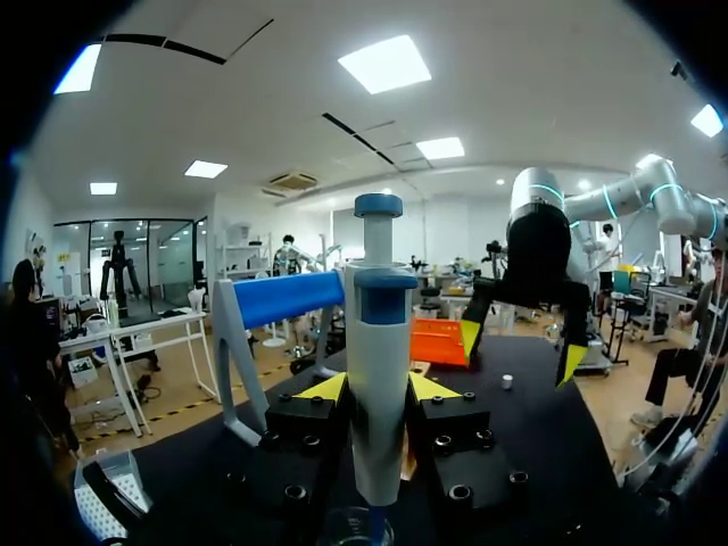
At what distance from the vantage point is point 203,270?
14.905 ft

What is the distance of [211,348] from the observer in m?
2.606

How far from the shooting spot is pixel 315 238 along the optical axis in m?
6.299

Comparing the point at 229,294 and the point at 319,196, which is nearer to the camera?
the point at 229,294

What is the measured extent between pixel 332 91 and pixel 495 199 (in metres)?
4.242

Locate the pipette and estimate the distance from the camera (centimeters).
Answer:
(378,377), 9.2 centimeters

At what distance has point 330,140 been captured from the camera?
104.87 inches

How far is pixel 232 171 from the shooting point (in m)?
3.074

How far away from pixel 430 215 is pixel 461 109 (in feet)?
11.175

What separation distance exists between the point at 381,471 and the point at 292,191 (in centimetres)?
528.8

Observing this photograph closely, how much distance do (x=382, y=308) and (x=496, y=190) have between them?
5.445m

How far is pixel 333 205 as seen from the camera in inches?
223.45

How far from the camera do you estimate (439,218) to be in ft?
17.150

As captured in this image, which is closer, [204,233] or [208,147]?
[208,147]

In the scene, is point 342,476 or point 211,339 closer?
point 342,476

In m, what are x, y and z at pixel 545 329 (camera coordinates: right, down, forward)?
(2.579, 0.678, 2.966)

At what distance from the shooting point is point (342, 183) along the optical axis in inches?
173.33

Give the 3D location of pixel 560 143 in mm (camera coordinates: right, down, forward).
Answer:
(2499, -1907, 2115)
